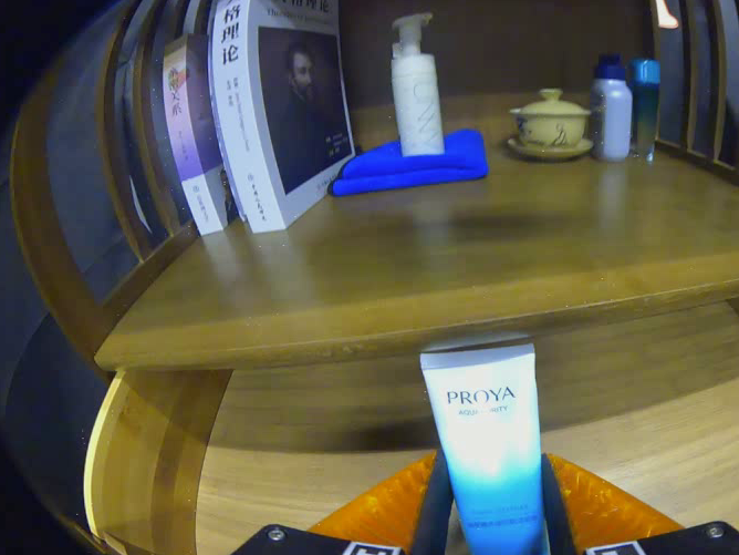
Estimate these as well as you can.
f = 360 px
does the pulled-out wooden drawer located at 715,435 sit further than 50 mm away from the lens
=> Yes.
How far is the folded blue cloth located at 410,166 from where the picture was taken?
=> Approx. 29.8 cm.
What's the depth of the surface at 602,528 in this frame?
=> Approx. 5.8 cm.
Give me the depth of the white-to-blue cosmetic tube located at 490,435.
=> Approx. 10.9 cm.
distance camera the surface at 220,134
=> Approx. 24.6 cm.
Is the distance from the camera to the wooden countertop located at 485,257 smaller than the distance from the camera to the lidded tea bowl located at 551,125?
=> Yes.
